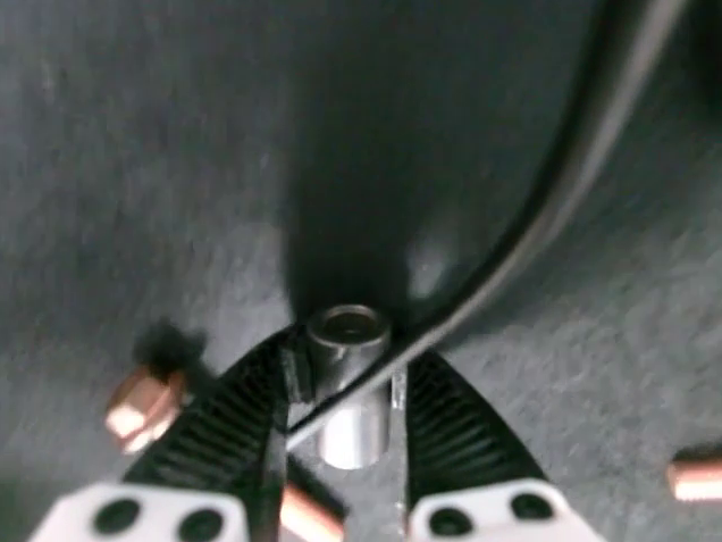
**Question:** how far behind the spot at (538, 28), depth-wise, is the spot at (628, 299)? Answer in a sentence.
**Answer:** The spot at (628, 299) is more remote from the camera than the spot at (538, 28) by 23 millimeters.

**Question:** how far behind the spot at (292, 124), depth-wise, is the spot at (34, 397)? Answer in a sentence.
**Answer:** The spot at (34, 397) is more remote from the camera than the spot at (292, 124) by 43 millimeters.

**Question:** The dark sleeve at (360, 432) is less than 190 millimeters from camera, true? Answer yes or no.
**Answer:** Yes.

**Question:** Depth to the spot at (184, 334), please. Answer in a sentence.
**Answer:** In this image, the depth of the spot at (184, 334) is roughly 130 millimeters.

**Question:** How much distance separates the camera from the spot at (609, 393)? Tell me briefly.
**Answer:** The depth of the spot at (609, 393) is 126 millimeters.

